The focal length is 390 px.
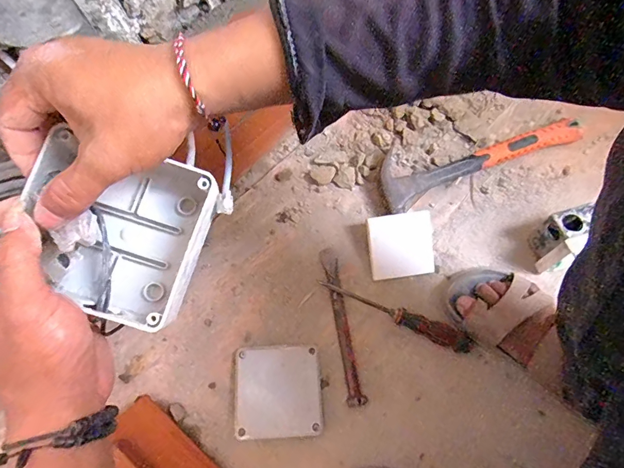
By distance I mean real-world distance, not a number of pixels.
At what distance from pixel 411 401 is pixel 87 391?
16.33 inches

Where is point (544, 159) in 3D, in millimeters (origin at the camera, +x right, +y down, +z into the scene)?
(345, -110, 584)

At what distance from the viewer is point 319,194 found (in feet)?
1.873

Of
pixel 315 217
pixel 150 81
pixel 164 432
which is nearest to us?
pixel 150 81

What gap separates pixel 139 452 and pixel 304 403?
0.192 m

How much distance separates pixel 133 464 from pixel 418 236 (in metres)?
0.436

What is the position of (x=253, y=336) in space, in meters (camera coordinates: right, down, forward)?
(-0.078, 0.135, 0.521)

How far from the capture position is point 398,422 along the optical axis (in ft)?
1.657

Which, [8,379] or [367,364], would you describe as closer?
[8,379]

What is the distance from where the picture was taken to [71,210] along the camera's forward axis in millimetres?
218

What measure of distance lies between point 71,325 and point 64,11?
0.211 m

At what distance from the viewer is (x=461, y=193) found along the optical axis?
574mm

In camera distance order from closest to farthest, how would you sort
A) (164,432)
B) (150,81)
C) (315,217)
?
(150,81)
(164,432)
(315,217)

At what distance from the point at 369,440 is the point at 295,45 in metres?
0.468

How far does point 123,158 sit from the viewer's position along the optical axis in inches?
8.05

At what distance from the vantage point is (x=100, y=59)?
20.0 cm

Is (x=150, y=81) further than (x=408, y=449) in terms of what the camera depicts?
No

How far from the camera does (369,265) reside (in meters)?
0.551

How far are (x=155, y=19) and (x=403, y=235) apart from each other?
37.8 cm

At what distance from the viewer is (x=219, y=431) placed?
49.8 centimetres

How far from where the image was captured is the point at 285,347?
0.512 meters

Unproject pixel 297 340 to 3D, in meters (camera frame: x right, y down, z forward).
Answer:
(-0.019, 0.140, 0.518)

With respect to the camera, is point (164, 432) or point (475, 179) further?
point (475, 179)
